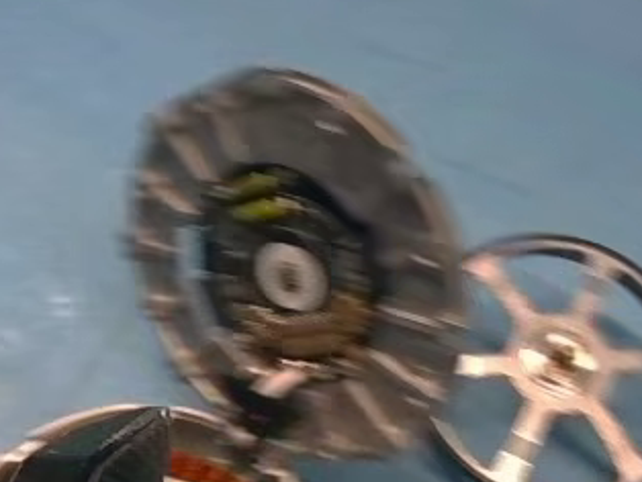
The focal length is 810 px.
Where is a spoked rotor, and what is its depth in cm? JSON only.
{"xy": [297, 250], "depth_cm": 19.1}
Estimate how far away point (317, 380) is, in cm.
20.0
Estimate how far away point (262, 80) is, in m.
0.174
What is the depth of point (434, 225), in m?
0.162
